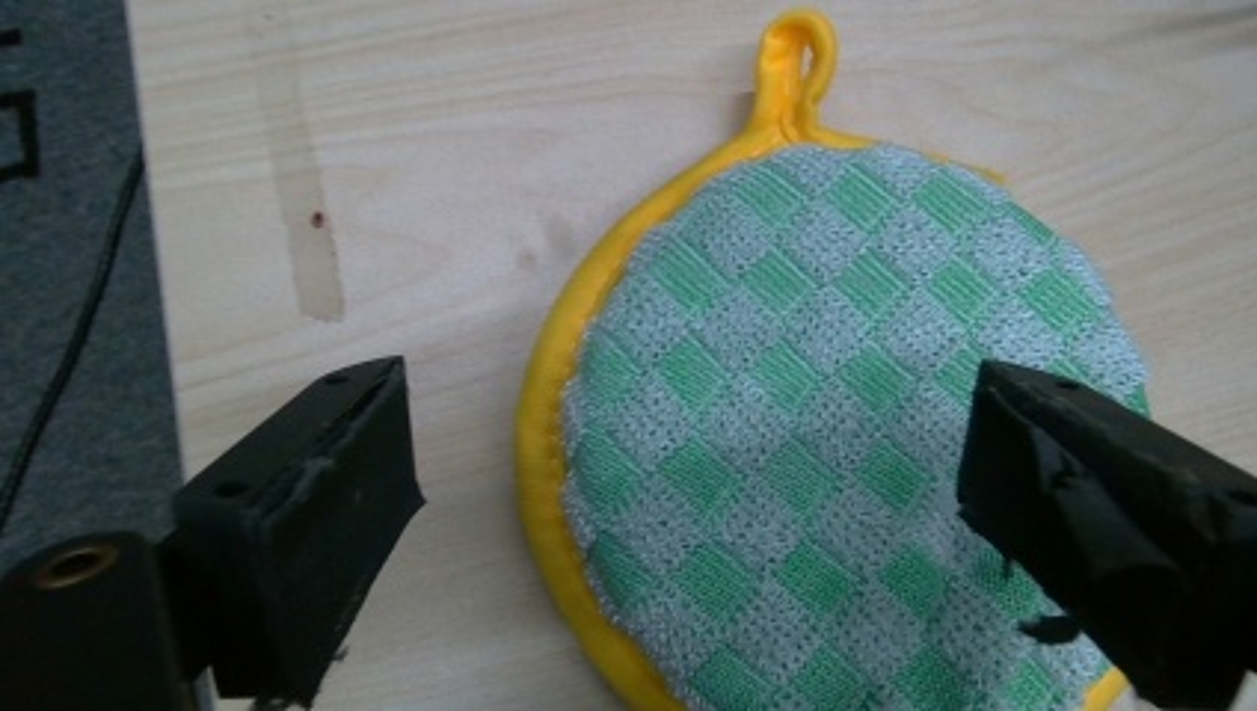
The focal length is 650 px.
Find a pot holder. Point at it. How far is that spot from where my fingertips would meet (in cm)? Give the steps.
Where the fingertips would meet: at (683, 398), depth: about 11.4 cm
Pot holder: at (787, 306), depth: about 10.9 cm
Forward = object depth - fingertip depth = 10.9 - 11.4 = -0.5 cm
Right of the fingertips: about 1.7 cm
Down from the fingertips: about -1.6 cm
Straight-line distance = sqrt(forward^2 + right^2 + down^2) = sqrt((-0.5)^2 + 1.7^2 + (-1.6)^2) = 2.4 cm
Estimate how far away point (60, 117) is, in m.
0.82
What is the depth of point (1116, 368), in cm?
10.9
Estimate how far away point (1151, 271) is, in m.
0.15
